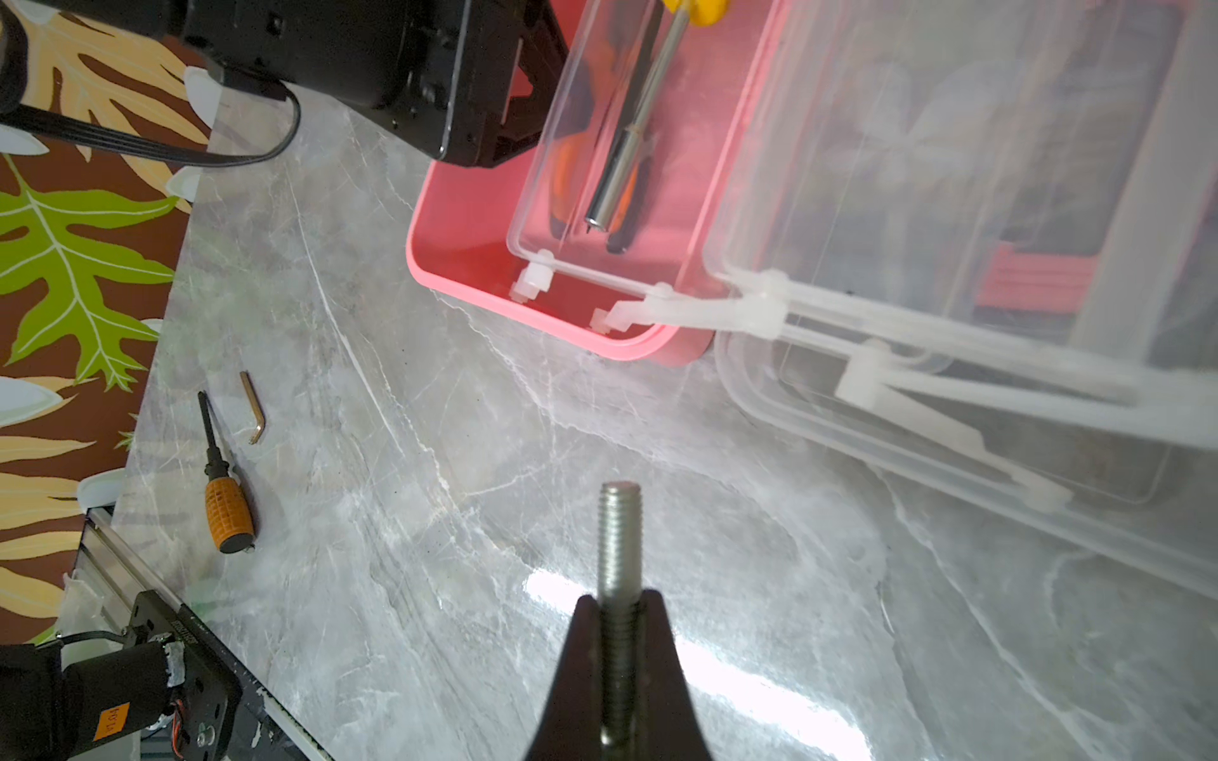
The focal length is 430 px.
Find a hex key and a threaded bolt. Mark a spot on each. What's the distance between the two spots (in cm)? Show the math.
Hex key: pixel (255, 407), depth ≈ 39.4 cm
Threaded bolt: pixel (620, 527), depth ≈ 9.4 cm
Difference in the image plane ≈ 32.7 cm
Depth difference = 39.4 - 9.4 = 30.0 cm
Total distance = √(difference in the image plane² + depth difference²) = √(32.7² + 30.0²) = 44.4 cm
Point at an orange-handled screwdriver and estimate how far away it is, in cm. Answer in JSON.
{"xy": [226, 508], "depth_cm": 36.2}
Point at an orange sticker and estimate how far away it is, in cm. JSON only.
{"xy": [112, 721], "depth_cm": 33.2}
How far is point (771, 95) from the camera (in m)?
0.144
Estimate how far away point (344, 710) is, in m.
0.295
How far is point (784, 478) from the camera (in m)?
0.192
